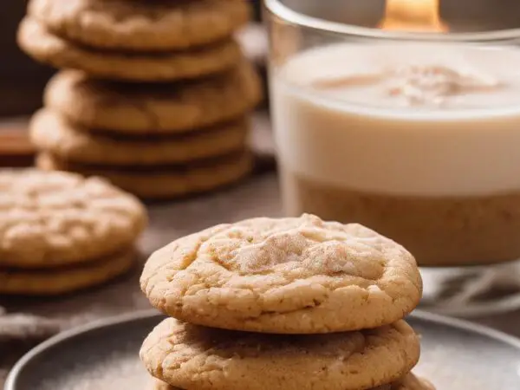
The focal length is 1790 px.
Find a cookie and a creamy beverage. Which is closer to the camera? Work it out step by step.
Cookie: pixel (282, 276), depth ≈ 41.0 cm
Creamy beverage: pixel (435, 145), depth ≈ 50.4 cm
Comparison: 41.0 < 50.4
Closer: cookie
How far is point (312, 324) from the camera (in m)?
0.402
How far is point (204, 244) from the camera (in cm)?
42.7
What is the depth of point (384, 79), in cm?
51.8
